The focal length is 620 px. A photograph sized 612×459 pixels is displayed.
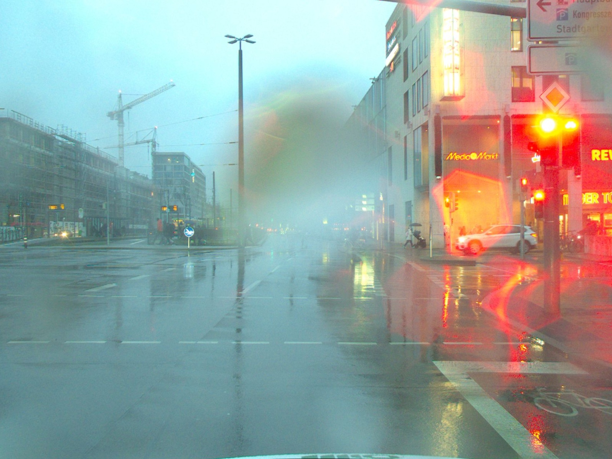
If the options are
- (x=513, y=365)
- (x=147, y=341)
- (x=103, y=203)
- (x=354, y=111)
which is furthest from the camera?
(x=354, y=111)

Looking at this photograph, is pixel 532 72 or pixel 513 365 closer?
pixel 513 365

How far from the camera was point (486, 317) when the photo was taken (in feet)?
35.8

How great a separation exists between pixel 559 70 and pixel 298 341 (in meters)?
6.44

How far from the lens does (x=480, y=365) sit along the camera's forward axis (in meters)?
6.88

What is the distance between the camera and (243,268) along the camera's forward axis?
45.5 meters

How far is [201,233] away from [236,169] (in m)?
4.50

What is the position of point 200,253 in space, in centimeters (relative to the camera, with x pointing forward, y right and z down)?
(3951, -675, 147)

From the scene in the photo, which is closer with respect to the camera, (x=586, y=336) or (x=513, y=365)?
(x=513, y=365)

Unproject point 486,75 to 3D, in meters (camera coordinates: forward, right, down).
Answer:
(10.91, 3.21, -2.62)

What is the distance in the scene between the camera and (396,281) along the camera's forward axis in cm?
5651

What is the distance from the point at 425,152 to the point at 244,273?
1791 cm

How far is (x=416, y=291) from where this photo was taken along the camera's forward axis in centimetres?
5098

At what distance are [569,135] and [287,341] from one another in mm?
42730

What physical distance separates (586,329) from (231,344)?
5.20 meters

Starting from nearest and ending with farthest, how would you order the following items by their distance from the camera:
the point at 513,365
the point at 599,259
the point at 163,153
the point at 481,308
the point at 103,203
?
the point at 513,365
the point at 481,308
the point at 599,259
the point at 163,153
the point at 103,203

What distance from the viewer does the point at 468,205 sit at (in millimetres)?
51250

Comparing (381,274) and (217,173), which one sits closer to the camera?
(217,173)

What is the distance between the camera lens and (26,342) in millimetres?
7871

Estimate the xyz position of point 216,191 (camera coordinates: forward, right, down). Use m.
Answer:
(39.66, -5.74, -2.29)

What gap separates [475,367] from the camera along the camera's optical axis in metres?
6.82

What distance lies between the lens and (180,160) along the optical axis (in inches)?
1536

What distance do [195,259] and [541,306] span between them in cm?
3041
